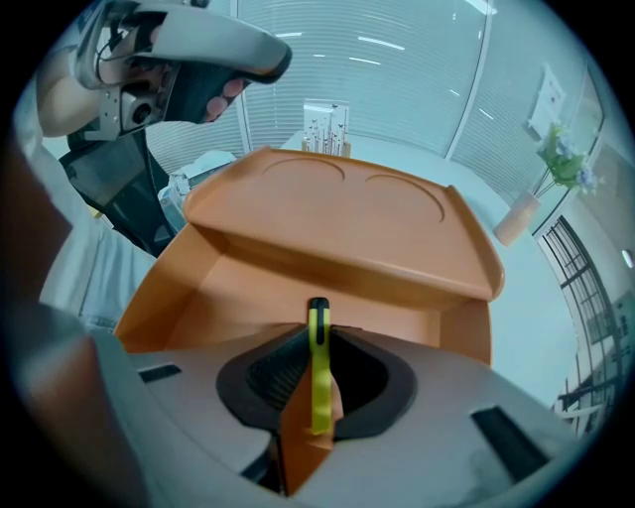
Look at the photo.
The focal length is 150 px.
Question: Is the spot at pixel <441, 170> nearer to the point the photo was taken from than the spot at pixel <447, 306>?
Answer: Nope

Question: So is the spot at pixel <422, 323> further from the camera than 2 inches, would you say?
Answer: Yep

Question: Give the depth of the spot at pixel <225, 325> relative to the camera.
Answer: 4 inches

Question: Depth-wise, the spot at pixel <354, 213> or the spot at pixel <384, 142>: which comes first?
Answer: The spot at pixel <354, 213>

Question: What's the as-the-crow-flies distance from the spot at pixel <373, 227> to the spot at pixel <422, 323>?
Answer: 4 inches

